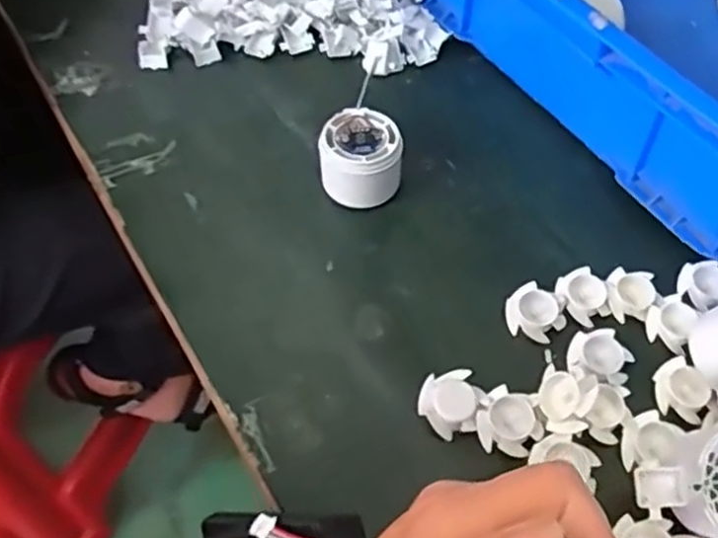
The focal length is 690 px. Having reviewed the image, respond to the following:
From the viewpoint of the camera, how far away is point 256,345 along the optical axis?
1.524 feet

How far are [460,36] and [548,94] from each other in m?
0.108

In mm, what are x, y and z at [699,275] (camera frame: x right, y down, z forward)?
(246, 6, 469)

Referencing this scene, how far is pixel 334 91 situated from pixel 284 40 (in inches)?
2.97

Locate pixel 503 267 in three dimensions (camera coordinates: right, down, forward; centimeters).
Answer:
(10.2, -0.1, 48.0)

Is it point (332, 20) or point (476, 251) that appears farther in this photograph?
point (332, 20)

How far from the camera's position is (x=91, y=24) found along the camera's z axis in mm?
625

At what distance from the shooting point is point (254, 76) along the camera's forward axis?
606 millimetres

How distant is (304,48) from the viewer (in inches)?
24.34

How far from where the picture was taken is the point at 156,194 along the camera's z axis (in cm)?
54.0

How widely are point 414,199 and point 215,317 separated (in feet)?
0.531

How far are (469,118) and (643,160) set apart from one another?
15.4 cm

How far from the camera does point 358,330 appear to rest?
46.0 centimetres

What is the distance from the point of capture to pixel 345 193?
506 millimetres

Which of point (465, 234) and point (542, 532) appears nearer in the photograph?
point (542, 532)

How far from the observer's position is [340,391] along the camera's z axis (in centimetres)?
44.1

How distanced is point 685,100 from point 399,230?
0.223 meters

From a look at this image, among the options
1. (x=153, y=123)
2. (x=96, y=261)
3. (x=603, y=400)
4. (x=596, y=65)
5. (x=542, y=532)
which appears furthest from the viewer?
(x=96, y=261)

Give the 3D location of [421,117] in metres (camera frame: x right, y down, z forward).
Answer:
(0.053, -0.128, 0.575)

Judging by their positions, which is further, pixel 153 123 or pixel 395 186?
pixel 153 123

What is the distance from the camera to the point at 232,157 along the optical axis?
0.556 metres

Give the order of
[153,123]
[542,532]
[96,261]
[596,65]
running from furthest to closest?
[96,261] > [153,123] > [596,65] > [542,532]

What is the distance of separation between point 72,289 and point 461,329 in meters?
0.410
